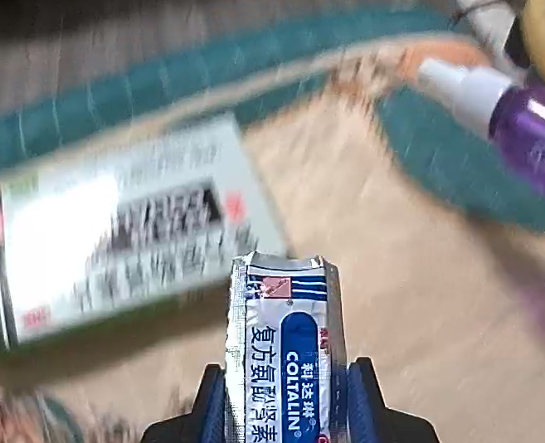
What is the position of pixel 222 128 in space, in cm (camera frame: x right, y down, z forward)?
(-2.1, -4.0, 21.6)

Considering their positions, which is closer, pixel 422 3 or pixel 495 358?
pixel 495 358

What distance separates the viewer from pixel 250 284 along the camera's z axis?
0.125m

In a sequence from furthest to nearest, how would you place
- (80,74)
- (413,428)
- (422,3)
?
(422,3) > (80,74) > (413,428)

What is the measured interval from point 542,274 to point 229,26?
60.8 cm

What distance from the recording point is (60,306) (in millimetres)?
172

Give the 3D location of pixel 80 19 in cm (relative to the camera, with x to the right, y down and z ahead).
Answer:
(-29.7, -31.5, 71.0)

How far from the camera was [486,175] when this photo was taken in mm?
223

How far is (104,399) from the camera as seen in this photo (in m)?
0.173

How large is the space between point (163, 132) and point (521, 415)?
0.194 metres

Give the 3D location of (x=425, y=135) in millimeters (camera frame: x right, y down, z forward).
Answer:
(73, -42, 234)

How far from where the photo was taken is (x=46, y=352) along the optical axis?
7.15 inches

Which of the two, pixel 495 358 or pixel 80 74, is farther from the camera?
pixel 80 74

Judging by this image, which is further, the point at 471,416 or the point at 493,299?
the point at 493,299

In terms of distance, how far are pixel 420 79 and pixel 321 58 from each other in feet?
0.290

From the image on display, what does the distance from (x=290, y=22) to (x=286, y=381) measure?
212 millimetres

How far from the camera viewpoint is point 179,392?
0.176 meters

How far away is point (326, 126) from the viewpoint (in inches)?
9.34

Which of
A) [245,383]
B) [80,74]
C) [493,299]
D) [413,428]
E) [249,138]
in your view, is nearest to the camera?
[413,428]

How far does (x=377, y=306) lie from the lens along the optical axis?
0.194m

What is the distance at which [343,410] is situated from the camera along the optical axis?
114 millimetres

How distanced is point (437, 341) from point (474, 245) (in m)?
0.046

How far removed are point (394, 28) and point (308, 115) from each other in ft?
0.284
